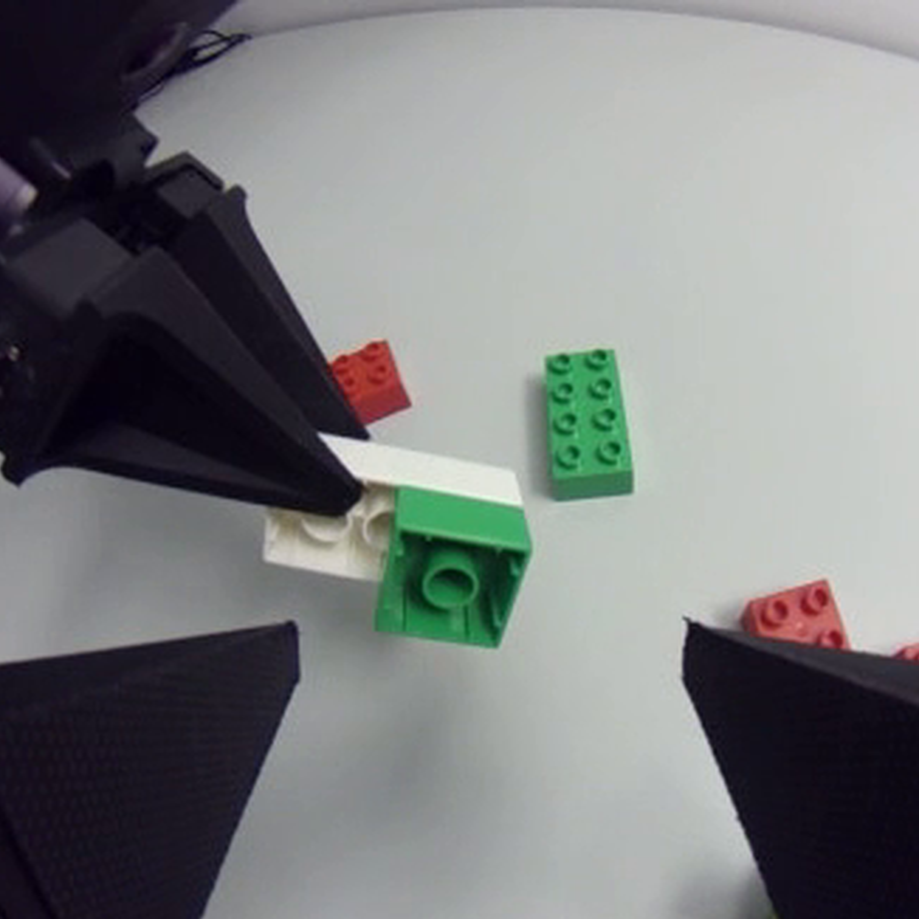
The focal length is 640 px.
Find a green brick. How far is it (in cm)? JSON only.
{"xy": [584, 396], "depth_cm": 26.5}
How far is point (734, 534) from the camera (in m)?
0.241
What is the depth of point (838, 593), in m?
0.220
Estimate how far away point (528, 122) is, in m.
0.430
